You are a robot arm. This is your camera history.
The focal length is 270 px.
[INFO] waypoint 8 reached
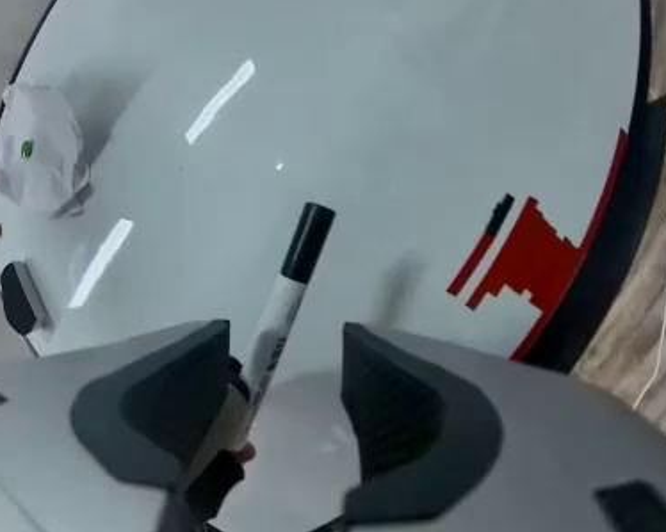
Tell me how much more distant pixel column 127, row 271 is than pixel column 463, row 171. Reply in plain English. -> Seen from the camera, pixel column 127, row 271 lies further off than pixel column 463, row 171 by about 4.7 centimetres.
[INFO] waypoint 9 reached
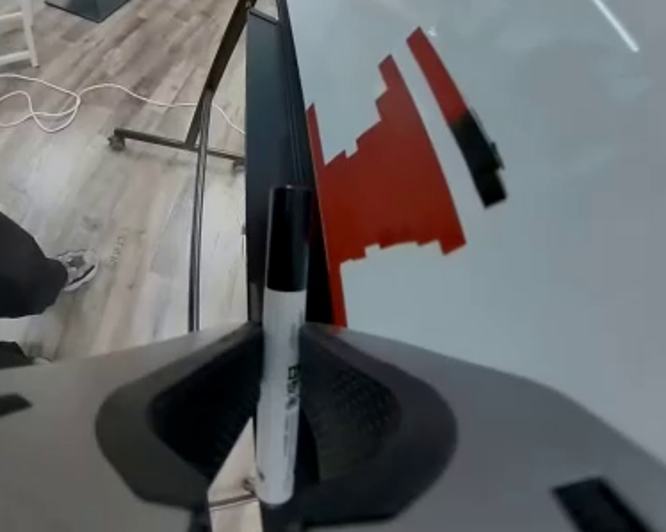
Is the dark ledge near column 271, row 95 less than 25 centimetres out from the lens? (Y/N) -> Y
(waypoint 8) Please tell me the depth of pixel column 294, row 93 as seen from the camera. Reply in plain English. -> The camera is separated from pixel column 294, row 93 by 20.2 centimetres.
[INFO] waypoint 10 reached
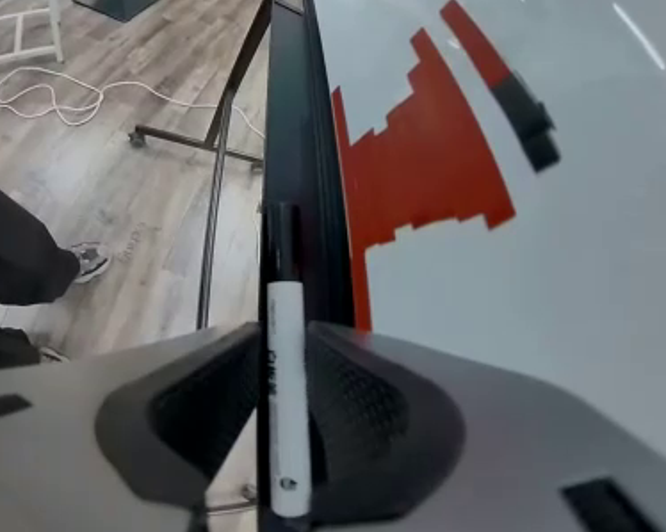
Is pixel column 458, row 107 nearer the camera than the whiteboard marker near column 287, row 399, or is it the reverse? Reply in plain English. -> Of the whiteboard marker near column 287, row 399 and pixel column 458, row 107, the one nearer the lens is pixel column 458, row 107.
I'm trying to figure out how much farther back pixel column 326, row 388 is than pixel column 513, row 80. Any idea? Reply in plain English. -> In this image, pixel column 326, row 388 is behind pixel column 513, row 80 by roughly 3.7 centimetres.
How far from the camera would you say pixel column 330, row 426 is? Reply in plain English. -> The camera sees pixel column 330, row 426 at a depth of 10.6 centimetres.
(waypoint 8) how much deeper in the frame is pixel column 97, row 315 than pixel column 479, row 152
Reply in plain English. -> Along the optical axis, pixel column 97, row 315 is offset behind pixel column 479, row 152 by 7.1 centimetres.
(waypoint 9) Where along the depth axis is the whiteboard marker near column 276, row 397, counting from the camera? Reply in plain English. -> The image puts the whiteboard marker near column 276, row 397 at a depth of 11.8 centimetres.
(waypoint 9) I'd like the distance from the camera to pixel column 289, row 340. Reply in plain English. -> From the lens, pixel column 289, row 340 is about 11.4 centimetres away.
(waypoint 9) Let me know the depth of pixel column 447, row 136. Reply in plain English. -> Pixel column 447, row 136 appears at a camera distance of 9.6 centimetres.
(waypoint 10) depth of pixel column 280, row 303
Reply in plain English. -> From the lens, pixel column 280, row 303 is about 11.3 centimetres away.
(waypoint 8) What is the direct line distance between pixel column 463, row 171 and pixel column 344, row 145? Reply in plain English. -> The estimated distance from pixel column 344, row 145 to pixel column 463, row 171 is 10.2 centimetres.
